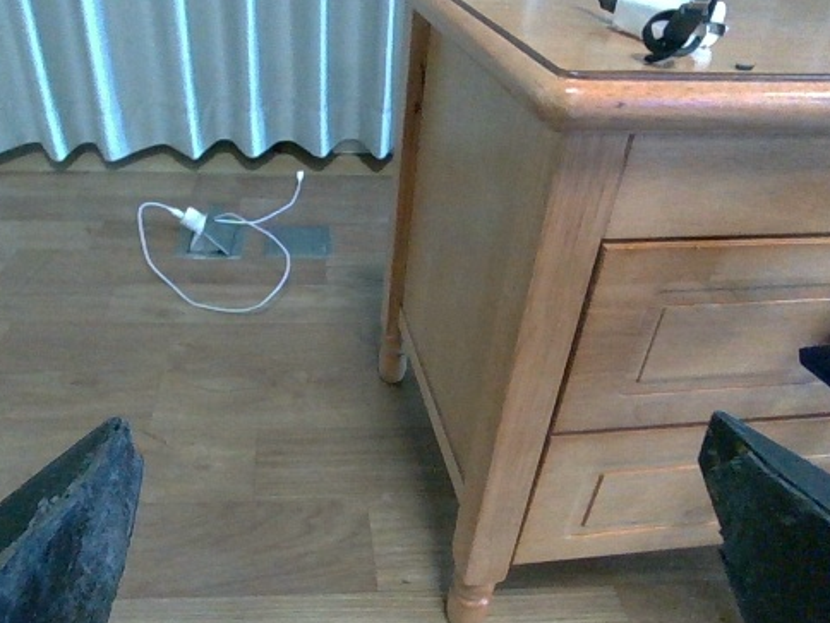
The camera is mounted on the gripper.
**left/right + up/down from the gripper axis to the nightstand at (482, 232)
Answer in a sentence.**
To line the gripper up with the nightstand at (482, 232) in its own frame, it should move 0.090 m to the right and 0.126 m down.

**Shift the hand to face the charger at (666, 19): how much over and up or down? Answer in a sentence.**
Before approaching the charger at (666, 19), the arm must first move 0.155 m to the right and 0.025 m up.

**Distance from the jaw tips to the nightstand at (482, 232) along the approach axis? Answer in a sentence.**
The fingertips would draw even with the nightstand at (482, 232) after a forward move of 0.370 m.

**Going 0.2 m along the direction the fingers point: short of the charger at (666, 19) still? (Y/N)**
Y

